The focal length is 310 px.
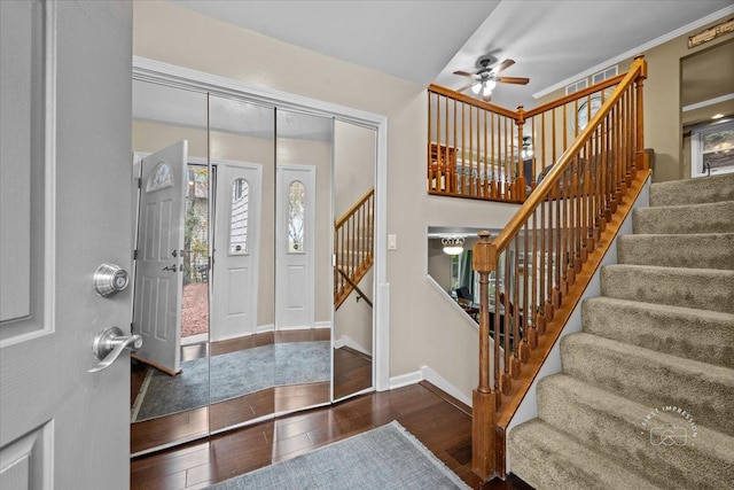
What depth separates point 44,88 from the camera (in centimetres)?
51

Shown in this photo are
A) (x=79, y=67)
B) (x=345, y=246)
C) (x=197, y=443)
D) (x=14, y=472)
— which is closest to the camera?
(x=14, y=472)

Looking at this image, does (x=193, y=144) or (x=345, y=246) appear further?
(x=345, y=246)

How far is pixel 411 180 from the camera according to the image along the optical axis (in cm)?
254

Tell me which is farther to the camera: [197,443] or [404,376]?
[404,376]

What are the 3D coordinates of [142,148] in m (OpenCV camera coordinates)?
(-1.26, -0.54, 1.72)

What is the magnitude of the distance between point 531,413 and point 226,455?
1667 mm

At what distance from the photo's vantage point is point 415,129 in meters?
2.55

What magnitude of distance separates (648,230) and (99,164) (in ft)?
9.88

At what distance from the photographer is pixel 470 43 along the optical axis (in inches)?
145

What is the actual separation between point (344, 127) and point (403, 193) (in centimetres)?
68

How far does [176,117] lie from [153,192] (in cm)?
46

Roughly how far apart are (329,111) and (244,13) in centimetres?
71

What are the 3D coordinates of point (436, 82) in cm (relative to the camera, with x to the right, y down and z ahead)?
(105, -246, 464)

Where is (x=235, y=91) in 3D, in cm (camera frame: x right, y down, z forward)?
(-80, -93, 186)

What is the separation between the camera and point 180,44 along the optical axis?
1704mm

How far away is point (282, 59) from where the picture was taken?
199 centimetres

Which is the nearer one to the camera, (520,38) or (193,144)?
(193,144)

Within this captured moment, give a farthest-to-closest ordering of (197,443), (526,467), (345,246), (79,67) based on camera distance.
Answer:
(345,246), (197,443), (526,467), (79,67)

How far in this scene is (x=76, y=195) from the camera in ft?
1.84

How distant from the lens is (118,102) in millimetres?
678

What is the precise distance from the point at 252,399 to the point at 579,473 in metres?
1.81

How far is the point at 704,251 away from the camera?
5.74 ft
